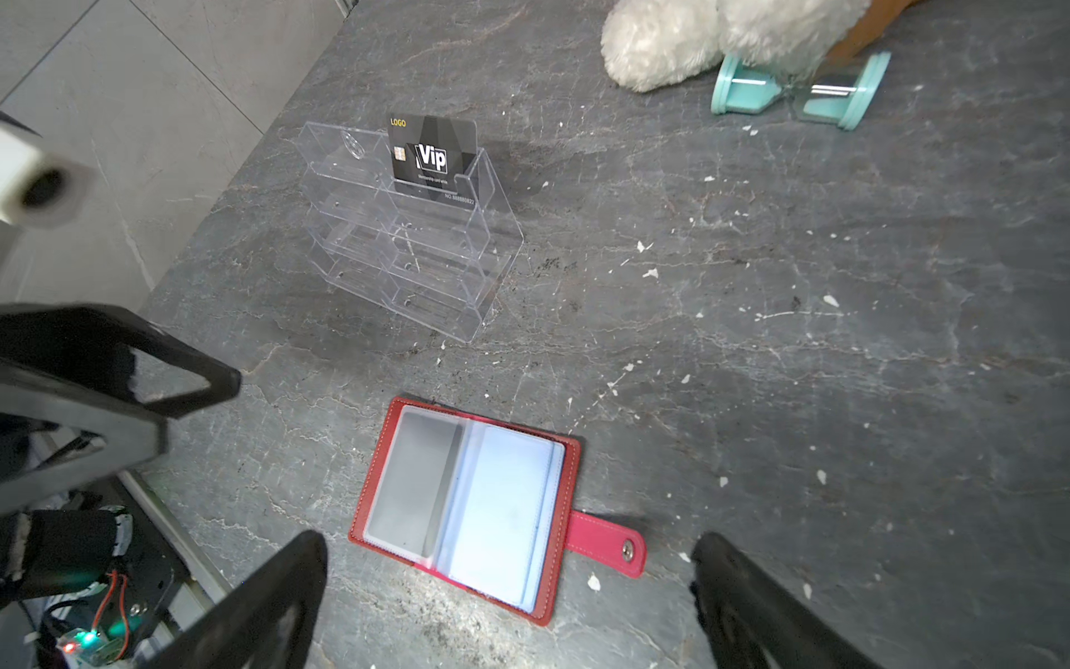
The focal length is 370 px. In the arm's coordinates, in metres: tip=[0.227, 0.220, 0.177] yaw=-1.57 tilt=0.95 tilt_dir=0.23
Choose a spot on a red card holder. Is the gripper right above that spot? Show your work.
Red card holder: at (581, 533)
Where the gripper would land: (589, 534)
Error right in the image ~ -0.005 m
Error up in the image ~ 0.000 m
Image right, in the arm's axes = (cos(yaw), sin(yaw)) = (cos(-1.57), sin(-1.57)) = (0.001, -1.000)
Image up, in the arm's axes = (-sin(yaw), cos(yaw)) = (1.000, 0.001)
Move = error right * image right + error up * image up = -0.005 * (0.001, -1.000) + 0.000 * (1.000, 0.001) = (0.000, 0.005) m
Goal = tip + move = (0.227, 0.220) + (0.000, 0.005) = (0.227, 0.225) m
Distance to move = sqrt(0.000**2 + 0.005**2) = 0.005 m
Lined up (within 0.02 m)? 0.005 < 0.02, so yes
